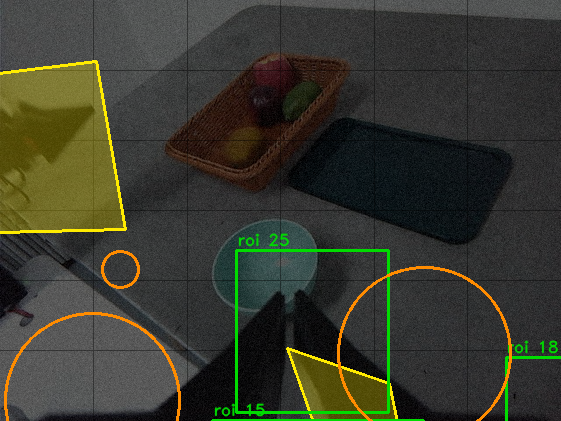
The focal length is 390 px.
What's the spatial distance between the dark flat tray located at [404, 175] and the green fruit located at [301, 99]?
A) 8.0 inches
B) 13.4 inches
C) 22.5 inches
A) 8.0 inches

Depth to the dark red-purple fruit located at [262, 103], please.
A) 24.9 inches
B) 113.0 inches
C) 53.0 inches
A) 24.9 inches

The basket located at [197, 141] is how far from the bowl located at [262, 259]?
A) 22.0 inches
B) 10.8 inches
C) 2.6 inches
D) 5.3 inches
B) 10.8 inches

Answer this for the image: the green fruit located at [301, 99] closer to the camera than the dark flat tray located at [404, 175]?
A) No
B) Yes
A) No

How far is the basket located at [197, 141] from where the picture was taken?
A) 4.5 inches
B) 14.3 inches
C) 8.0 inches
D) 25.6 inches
D) 25.6 inches

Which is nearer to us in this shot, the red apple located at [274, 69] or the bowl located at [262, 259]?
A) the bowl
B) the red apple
A) the bowl

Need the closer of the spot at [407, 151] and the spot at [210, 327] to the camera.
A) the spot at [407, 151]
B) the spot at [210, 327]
B) the spot at [210, 327]

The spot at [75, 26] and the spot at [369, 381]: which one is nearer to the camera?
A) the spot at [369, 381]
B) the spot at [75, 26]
A) the spot at [369, 381]

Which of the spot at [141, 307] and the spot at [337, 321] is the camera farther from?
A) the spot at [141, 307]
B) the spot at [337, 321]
A) the spot at [141, 307]

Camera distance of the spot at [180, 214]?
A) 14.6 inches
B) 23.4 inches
B) 23.4 inches

